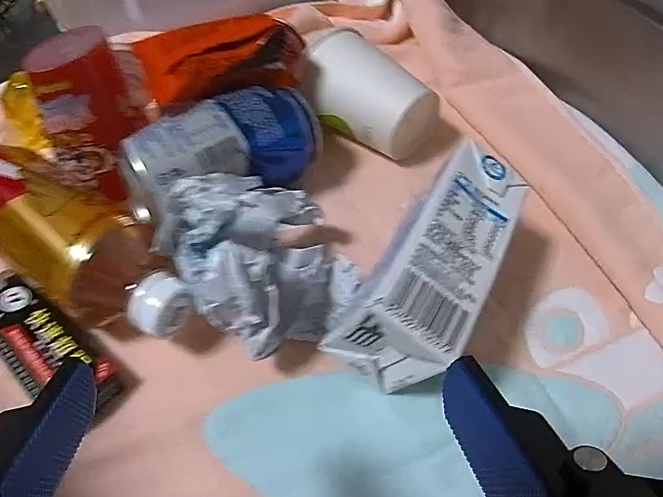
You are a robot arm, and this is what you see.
1. The black box at pixel (46, 342) should sit in the middle of the final image. Trimming is not allowed, only adding canvas: which side, right or left?
a: right
b: left
b
2. Is a leftward sweep from the image centre the one that risks meeting the black box at pixel (46, 342)?
a: yes
b: no
a
3. If you subtract the horizontal image position of the red-and-yellow labelled bottle at pixel (54, 241) from that of the dented can at pixel (218, 146), measured from the left edge, is the result positive?
a: yes
b: no
a
